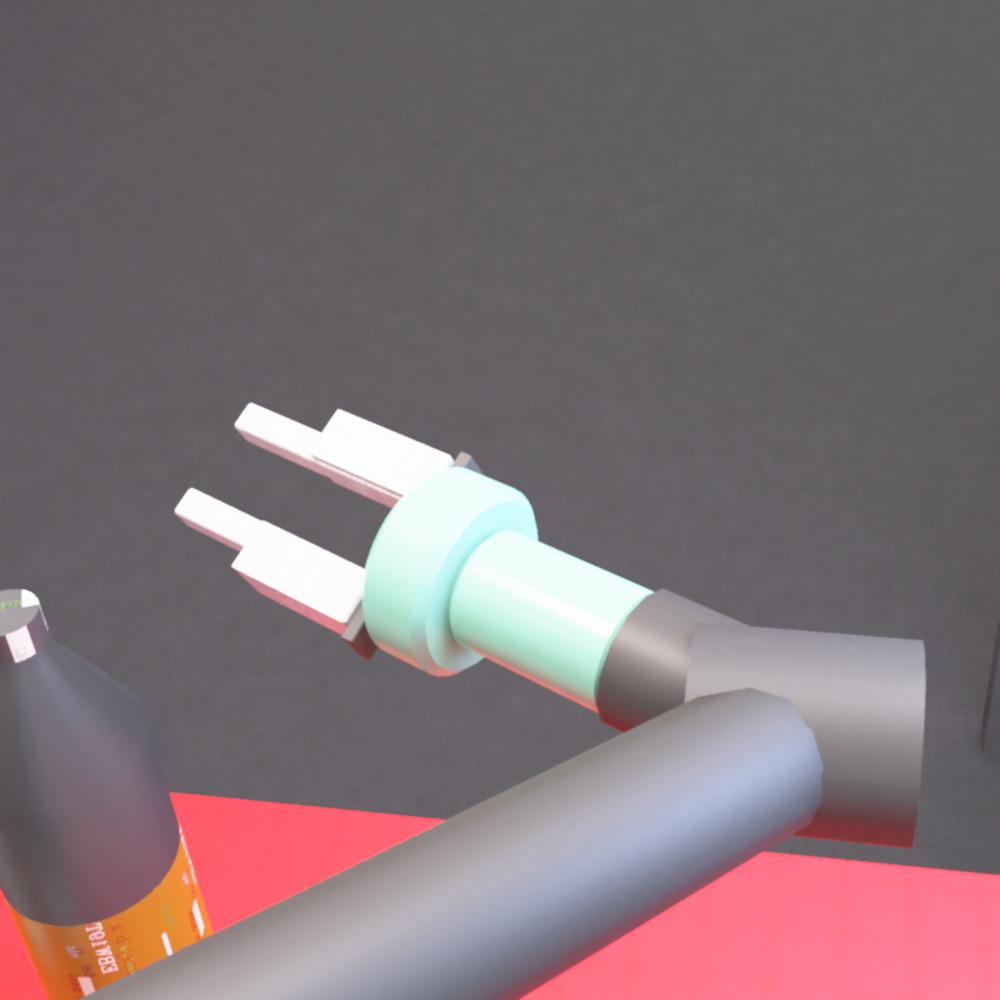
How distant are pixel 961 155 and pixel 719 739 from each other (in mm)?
3201

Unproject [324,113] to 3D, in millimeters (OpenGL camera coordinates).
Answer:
(-436, 961, -3885)

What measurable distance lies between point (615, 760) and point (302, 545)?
215mm

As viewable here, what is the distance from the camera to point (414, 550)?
60.5 centimetres

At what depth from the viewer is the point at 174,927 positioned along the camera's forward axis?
760 mm

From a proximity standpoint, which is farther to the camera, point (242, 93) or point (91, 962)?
point (242, 93)

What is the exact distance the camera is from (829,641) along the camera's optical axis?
1.805 feet

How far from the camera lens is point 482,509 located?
0.614 metres

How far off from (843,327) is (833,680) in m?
2.491

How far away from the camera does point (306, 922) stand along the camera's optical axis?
1.361 ft

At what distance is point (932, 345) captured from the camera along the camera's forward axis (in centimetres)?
286.4

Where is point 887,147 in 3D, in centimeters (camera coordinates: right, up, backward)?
(86.9, 79.1, -350.6)

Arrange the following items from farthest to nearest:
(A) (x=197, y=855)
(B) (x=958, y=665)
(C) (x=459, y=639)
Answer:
(B) (x=958, y=665)
(A) (x=197, y=855)
(C) (x=459, y=639)

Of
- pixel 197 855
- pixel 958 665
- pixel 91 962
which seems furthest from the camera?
pixel 958 665

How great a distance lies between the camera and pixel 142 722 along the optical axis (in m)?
0.712

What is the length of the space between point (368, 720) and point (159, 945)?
4.815 feet

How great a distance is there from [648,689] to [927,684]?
1.728 m

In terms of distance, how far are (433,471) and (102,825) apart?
0.220 meters

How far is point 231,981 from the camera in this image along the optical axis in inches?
15.52

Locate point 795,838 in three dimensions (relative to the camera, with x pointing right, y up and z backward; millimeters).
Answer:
(377, -432, -1997)

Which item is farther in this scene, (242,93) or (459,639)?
(242,93)

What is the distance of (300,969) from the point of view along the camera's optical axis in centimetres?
40.2
